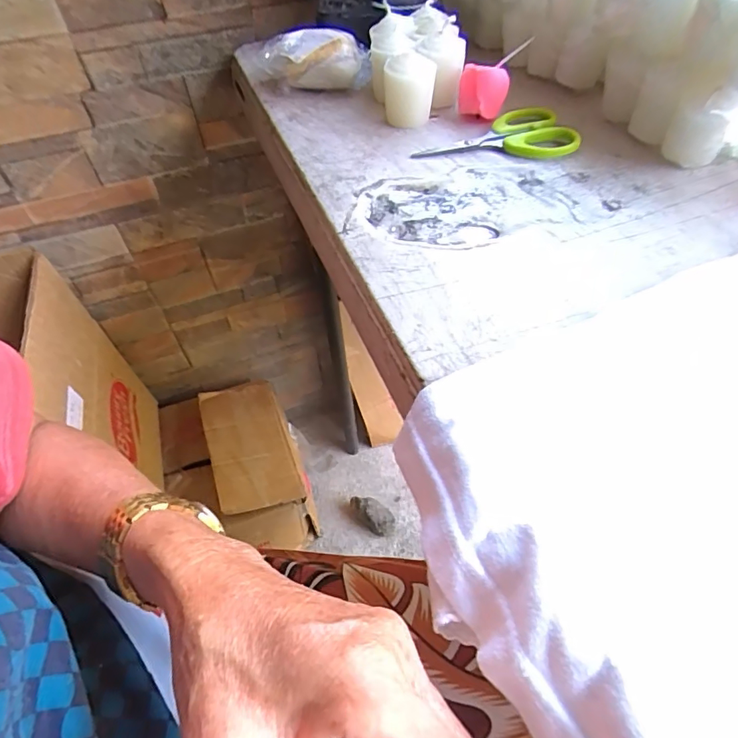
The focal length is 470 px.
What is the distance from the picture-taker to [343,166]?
1.129 ft

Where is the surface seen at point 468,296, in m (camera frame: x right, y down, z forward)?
(0.053, -0.038, 0.250)

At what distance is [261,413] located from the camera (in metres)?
0.85

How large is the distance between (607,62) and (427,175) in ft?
0.57

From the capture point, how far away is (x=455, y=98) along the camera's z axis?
0.38 metres

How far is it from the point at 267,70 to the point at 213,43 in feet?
0.53

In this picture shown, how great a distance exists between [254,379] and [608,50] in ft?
2.46

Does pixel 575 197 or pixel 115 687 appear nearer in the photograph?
pixel 115 687

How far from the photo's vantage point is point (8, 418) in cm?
24.2

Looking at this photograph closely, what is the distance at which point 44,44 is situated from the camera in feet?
1.60

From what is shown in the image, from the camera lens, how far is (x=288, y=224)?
2.404 ft

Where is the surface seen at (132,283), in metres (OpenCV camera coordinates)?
(-0.352, -0.127, 0.707)

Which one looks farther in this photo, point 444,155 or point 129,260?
point 129,260

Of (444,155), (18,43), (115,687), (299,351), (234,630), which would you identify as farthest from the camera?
(299,351)

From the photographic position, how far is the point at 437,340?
23.5 centimetres

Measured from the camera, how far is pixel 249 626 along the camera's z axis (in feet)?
0.51

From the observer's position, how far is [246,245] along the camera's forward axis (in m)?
0.73

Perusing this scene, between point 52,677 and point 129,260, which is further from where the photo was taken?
point 129,260

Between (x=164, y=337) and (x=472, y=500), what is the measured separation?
72.9 centimetres

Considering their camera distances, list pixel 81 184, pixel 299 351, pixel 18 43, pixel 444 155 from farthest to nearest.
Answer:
pixel 299 351, pixel 81 184, pixel 18 43, pixel 444 155

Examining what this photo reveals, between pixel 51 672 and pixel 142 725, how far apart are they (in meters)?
0.07

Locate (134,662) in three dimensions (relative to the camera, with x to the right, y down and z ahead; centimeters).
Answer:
(-12.5, 15.6, 25.2)

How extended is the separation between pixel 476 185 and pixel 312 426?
0.82m
